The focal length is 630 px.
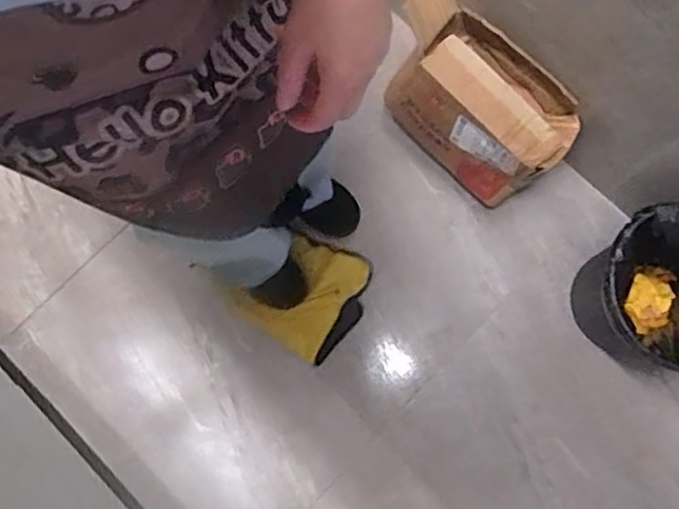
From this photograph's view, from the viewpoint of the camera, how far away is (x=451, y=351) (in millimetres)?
1106

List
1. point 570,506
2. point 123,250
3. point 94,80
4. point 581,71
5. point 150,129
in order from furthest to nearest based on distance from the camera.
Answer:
point 123,250
point 570,506
point 581,71
point 150,129
point 94,80

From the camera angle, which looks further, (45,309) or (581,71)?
(45,309)

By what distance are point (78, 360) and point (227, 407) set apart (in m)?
0.277

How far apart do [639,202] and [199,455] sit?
843 mm

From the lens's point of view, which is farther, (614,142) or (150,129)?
(614,142)

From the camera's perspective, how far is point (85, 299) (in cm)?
116.6

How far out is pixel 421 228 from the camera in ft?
3.753

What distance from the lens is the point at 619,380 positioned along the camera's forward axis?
1079 millimetres

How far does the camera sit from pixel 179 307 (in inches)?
45.39

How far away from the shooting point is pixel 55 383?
3.712 feet

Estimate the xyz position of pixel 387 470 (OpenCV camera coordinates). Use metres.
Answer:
(0.082, 0.363, 1.091)

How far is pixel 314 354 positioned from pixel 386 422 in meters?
0.168

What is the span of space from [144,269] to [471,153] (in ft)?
2.024

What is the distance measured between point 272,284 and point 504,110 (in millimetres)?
496

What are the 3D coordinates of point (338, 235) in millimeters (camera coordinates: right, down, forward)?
(0, -36, 1138)

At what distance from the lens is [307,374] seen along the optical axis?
1.115 metres

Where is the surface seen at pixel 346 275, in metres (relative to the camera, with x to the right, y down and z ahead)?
(0.013, 0.036, 1.130)

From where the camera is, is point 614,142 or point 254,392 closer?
point 614,142

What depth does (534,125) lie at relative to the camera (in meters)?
0.957

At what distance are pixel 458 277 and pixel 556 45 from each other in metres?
0.430

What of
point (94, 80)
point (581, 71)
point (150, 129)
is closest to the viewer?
point (94, 80)

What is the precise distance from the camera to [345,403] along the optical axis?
110.8cm
